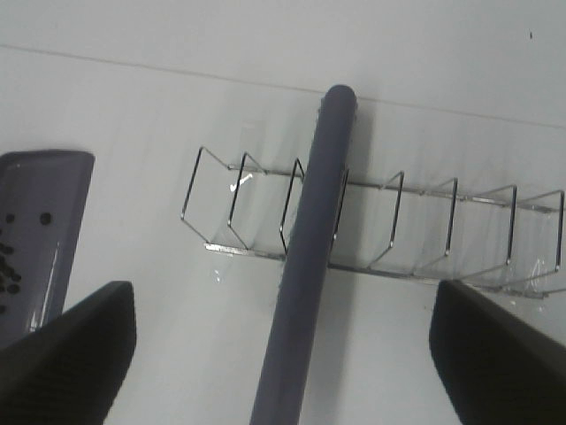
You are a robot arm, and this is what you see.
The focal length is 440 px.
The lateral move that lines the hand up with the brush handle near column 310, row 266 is 2.4 cm to the right.
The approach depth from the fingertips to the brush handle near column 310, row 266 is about 17.7 cm.
